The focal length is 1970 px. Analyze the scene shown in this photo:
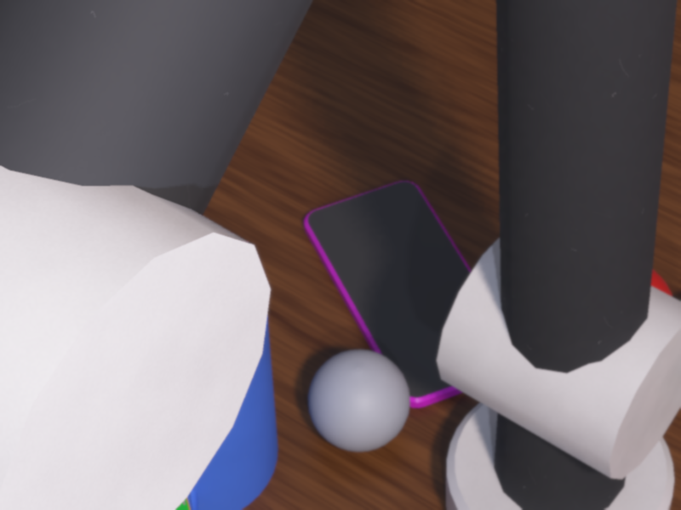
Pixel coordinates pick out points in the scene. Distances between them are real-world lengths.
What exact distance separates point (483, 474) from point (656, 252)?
210 millimetres

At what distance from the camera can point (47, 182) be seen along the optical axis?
41.1 cm

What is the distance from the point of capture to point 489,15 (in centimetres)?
126.8

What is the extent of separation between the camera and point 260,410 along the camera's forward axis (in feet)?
3.236

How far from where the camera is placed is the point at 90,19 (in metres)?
0.415

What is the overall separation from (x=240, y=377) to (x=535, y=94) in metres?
0.313

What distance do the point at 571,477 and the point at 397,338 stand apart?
0.172 metres

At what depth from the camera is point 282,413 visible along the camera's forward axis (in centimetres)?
106.8

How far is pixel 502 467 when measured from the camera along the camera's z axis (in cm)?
97.8

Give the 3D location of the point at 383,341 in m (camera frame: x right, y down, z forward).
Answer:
(0.024, 0.048, 1.088)

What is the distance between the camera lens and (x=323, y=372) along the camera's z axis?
102.7 centimetres

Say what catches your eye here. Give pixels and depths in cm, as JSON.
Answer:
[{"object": "phone", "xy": [394, 277], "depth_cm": 111.7}]

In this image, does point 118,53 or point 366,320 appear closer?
point 118,53

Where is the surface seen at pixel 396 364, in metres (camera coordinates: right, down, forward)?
(0.031, 0.060, 1.077)

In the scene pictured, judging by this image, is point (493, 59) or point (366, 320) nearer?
point (366, 320)

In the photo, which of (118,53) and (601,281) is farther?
(601,281)

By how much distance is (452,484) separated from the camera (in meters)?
0.997

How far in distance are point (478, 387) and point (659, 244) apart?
0.864 ft
